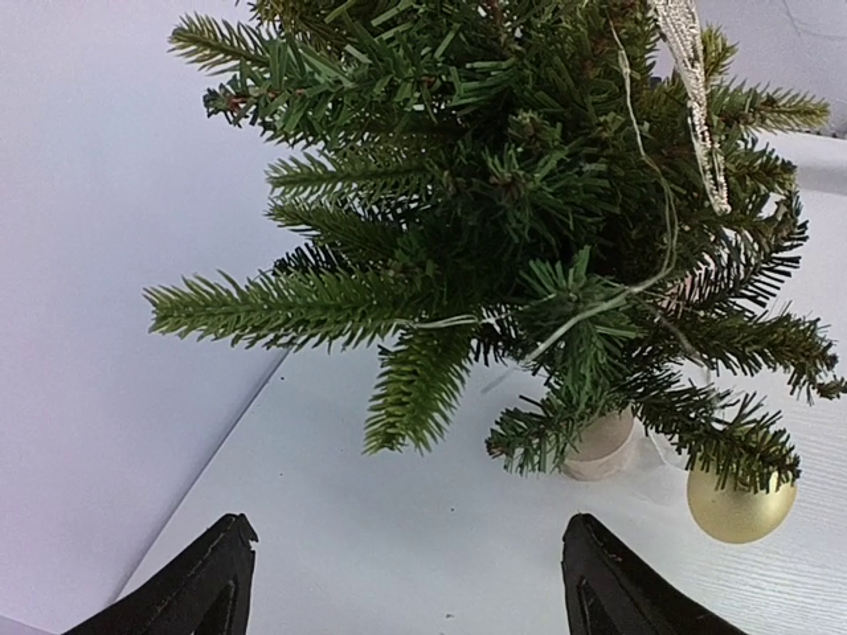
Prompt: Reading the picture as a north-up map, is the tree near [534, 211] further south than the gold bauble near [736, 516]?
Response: No

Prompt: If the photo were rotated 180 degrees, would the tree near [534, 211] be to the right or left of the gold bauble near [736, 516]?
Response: Right

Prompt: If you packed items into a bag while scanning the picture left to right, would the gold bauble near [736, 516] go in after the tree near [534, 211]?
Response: Yes

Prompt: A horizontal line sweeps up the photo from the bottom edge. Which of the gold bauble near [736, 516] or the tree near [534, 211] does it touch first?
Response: The gold bauble

